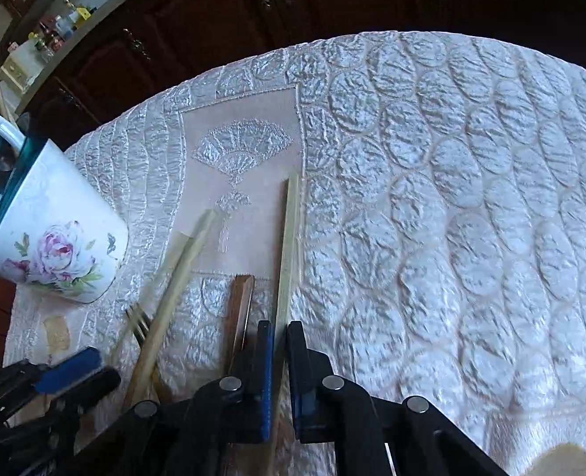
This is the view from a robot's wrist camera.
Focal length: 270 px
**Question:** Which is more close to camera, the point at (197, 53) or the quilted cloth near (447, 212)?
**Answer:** quilted cloth near (447, 212)

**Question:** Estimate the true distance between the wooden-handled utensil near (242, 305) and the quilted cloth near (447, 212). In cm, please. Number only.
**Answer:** 11.8

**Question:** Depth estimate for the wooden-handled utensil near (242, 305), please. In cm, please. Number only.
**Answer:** 13.7

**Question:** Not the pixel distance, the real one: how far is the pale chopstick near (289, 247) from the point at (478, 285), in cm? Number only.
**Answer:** 9.9

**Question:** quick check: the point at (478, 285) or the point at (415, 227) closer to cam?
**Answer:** point at (478, 285)

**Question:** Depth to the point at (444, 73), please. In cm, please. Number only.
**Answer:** 13.1

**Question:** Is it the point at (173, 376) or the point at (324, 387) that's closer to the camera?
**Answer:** point at (324, 387)

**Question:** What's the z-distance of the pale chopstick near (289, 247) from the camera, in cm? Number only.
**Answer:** 14.4

